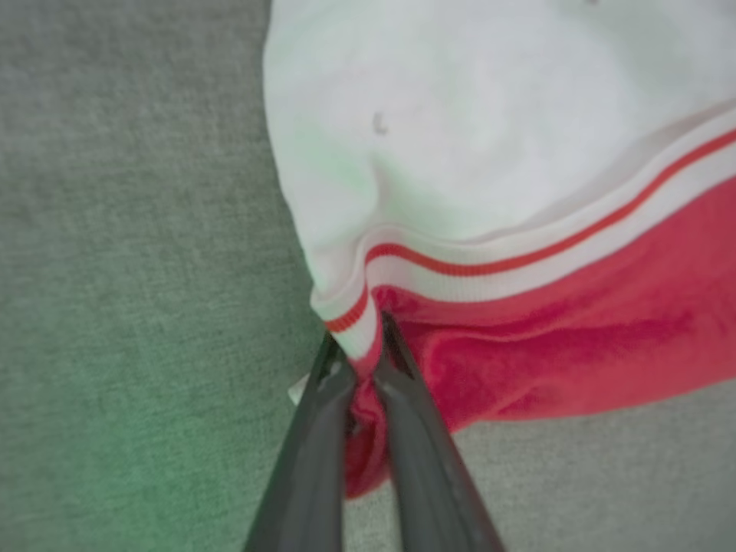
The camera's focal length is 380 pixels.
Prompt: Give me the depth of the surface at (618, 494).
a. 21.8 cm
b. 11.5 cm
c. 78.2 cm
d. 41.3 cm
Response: b

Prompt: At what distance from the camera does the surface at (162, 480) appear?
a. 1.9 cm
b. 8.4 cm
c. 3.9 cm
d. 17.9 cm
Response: b

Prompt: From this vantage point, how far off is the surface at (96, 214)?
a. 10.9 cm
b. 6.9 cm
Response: b

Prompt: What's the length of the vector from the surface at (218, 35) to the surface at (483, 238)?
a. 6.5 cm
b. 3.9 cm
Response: a

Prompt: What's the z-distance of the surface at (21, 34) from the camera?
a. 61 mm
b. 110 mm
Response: a

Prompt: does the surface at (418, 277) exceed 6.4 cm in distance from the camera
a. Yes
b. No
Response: a

